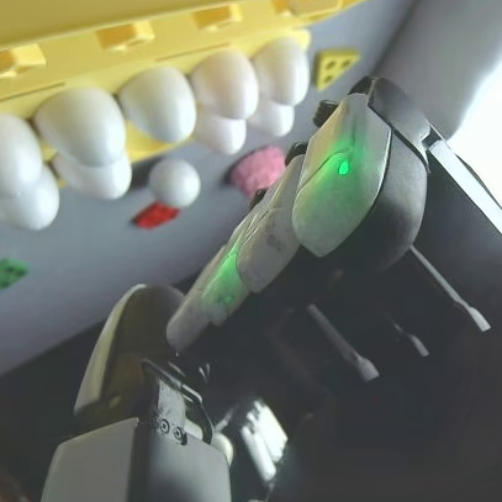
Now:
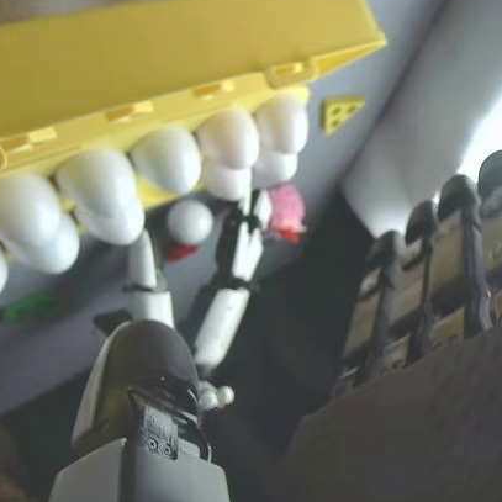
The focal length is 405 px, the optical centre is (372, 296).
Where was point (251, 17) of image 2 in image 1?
out of view
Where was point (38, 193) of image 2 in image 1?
[17, 135]
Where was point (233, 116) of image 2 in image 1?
[231, 58]
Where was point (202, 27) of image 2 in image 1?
out of view
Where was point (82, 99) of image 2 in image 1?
[84, 9]
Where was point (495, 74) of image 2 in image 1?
[500, 28]
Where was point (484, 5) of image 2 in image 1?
out of view
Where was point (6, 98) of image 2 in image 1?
out of view
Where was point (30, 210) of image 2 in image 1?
[8, 154]
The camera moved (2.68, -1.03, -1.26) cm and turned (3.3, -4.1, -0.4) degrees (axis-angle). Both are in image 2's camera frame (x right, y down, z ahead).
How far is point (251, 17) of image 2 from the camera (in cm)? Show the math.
In image 1: out of view, so can't triangulate
Estimated depth ≈ 18.4 cm
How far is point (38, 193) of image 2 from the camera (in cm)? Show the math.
In image 1: (17, 135)
Lens distortion: too large to triangulate
Estimated depth ≈ 21.7 cm
